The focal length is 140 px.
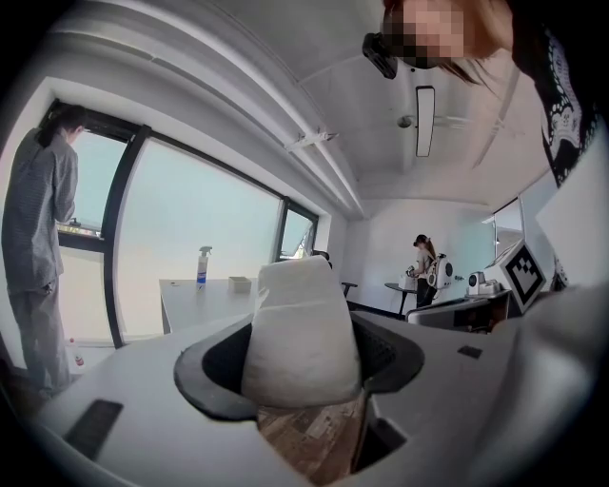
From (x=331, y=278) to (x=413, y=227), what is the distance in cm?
322.2

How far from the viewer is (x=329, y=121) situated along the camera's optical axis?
194.4 cm

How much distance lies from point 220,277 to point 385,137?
324.5 cm

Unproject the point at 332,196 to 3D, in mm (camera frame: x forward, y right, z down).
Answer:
(2149, 465, -745)

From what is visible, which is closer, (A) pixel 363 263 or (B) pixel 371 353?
(B) pixel 371 353

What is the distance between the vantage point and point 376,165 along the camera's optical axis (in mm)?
2811

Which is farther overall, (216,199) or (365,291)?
(365,291)

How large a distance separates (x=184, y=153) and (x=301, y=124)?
0.994 meters

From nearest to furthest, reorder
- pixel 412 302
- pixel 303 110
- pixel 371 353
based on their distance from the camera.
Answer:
pixel 371 353
pixel 303 110
pixel 412 302

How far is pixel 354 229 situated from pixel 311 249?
121.7 cm

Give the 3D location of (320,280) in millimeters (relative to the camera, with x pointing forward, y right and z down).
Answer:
(107, 13, 28)

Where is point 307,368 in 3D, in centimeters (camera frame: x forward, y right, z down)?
(6.9, 0.3, 7.3)

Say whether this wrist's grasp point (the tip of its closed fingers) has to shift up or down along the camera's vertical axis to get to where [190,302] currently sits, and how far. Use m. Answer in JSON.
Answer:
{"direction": "down", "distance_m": 0.213}

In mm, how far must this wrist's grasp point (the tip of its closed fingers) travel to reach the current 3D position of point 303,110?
1204

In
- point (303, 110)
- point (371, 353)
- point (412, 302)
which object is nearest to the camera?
point (371, 353)

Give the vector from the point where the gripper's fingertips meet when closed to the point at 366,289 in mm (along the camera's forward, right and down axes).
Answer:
(2650, 1322, 895)

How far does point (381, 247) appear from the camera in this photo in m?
2.738

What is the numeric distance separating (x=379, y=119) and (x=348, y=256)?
263.1 cm

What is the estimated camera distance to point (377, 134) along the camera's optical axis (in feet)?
6.474

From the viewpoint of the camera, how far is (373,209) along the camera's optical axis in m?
2.915

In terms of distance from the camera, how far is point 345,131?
83.02 inches

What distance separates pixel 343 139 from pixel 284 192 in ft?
5.780

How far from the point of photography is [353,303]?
2.850m

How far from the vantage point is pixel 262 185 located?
1.554m

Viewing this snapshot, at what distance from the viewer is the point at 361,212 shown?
2620 millimetres

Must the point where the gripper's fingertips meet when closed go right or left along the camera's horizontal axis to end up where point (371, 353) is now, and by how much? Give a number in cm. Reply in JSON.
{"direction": "right", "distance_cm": 3.3}

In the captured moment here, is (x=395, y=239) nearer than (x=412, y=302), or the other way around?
(x=412, y=302)
